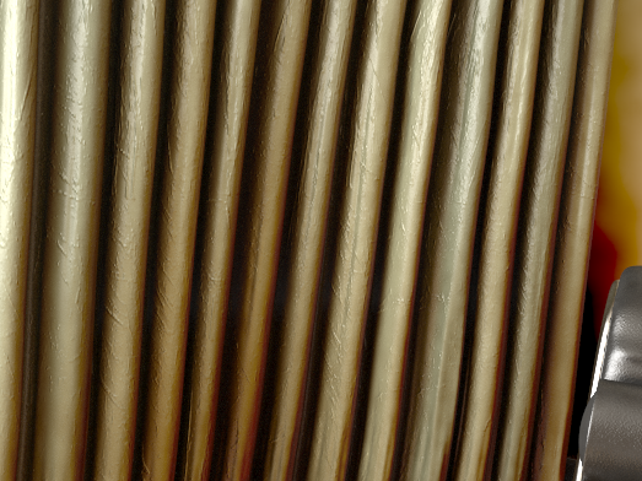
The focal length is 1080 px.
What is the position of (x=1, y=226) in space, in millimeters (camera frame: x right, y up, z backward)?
(-493, 24, -1726)

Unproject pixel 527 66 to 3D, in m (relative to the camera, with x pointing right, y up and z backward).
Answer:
(0.40, 0.34, -2.08)

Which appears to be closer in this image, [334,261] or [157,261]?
[157,261]

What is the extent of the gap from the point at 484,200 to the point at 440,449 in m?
0.51

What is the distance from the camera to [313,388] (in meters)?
2.24

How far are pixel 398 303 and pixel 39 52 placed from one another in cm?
83

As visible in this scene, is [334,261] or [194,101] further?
[334,261]

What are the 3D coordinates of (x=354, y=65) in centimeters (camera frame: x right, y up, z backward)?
(6, 33, -205)

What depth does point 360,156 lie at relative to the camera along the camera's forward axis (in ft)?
6.77

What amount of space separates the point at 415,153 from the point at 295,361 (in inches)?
18.3

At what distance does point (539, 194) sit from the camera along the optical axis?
2176 millimetres

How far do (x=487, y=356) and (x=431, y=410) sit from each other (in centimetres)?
16

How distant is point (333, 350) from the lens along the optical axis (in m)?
2.18

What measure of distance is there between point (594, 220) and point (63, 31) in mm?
1305

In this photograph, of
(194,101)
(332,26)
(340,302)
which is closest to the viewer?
(194,101)

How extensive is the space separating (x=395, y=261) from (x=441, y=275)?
0.35 feet

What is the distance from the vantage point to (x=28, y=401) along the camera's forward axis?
6.19ft

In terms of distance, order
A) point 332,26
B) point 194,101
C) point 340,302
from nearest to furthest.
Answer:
point 194,101 < point 332,26 < point 340,302

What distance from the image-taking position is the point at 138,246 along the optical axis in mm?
1840

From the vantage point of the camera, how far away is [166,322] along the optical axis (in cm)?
193

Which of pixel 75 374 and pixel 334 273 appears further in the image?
pixel 334 273

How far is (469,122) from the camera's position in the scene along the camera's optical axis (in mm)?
2085

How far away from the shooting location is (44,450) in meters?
1.88
